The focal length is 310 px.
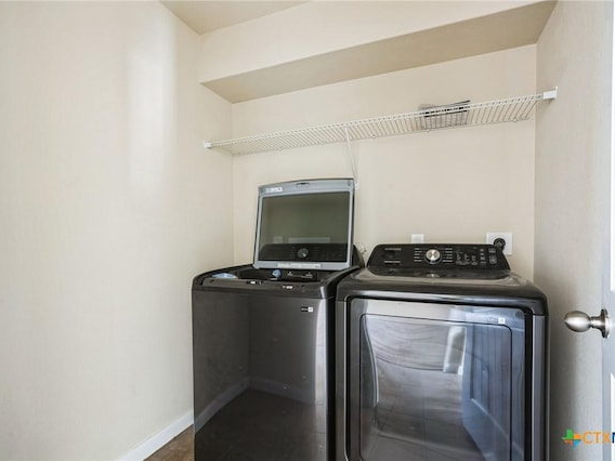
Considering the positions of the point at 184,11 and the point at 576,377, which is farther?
the point at 184,11

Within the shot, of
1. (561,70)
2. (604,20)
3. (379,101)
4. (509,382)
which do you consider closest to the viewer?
(604,20)

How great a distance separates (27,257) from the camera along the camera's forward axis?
1.16 meters

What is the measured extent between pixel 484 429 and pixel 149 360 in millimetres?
1561

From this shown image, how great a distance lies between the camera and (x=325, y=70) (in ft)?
6.06

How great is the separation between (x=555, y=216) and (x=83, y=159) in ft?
6.70

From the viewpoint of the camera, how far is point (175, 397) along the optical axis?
178 cm

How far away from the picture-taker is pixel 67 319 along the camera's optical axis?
128cm

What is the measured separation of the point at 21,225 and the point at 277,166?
4.65 feet

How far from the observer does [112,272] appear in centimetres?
145

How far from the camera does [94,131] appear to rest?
1387 mm

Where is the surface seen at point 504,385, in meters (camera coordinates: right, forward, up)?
(0.66, 1.02, -0.52)

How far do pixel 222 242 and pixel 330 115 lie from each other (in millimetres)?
1153

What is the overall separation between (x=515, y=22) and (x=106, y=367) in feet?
8.16

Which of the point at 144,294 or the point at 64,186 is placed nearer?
the point at 64,186

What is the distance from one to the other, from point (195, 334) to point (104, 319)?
41 centimetres

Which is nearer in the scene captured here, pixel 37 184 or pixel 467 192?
pixel 37 184

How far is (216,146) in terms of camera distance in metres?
2.10

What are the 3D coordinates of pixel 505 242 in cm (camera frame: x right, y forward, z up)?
(106, 164, -7)

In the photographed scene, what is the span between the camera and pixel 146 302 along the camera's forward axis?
162cm

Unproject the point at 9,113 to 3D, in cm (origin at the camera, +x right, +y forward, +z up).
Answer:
(-109, 112, 43)

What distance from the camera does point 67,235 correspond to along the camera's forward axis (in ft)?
4.21

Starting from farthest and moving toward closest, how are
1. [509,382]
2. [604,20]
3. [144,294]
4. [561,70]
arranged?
[144,294], [561,70], [509,382], [604,20]
